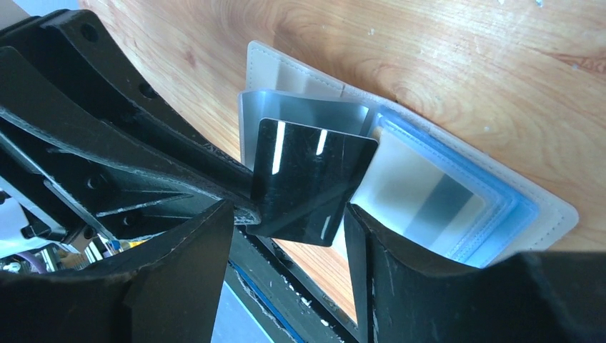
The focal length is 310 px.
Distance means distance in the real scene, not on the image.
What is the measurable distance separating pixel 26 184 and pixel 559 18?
0.214 m

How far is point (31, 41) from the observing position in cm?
12.1

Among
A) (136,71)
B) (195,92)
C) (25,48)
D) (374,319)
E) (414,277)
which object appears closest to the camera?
(414,277)

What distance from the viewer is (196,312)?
0.097 metres

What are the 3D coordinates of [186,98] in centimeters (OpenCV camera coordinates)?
(-10.9, -6.9, 29.4)

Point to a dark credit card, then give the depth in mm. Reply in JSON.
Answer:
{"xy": [314, 171], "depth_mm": 146}

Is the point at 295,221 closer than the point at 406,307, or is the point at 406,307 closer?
the point at 406,307

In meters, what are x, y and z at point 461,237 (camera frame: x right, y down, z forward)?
(0.066, 0.028, 0.125)

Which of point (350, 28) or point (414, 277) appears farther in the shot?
point (350, 28)

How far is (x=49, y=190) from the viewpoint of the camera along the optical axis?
146mm

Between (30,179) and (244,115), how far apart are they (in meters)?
0.102

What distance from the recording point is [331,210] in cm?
15.7

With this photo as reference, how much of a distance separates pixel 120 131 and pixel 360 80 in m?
0.111

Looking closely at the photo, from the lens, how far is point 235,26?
0.659ft

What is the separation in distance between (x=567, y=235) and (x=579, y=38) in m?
0.065

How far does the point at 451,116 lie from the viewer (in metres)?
0.121

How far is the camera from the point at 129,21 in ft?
1.090

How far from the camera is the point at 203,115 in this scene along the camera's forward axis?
0.923 ft
